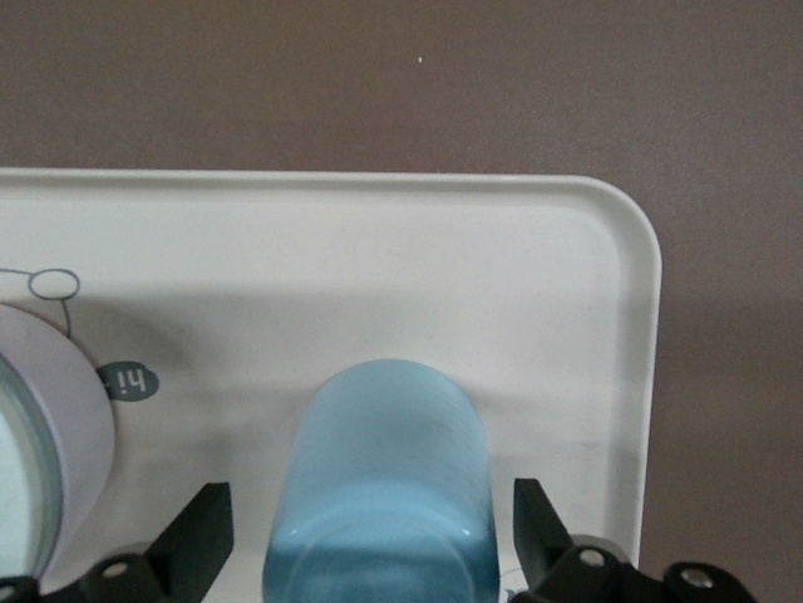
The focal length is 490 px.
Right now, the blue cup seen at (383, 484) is 56 mm from the gripper tips.
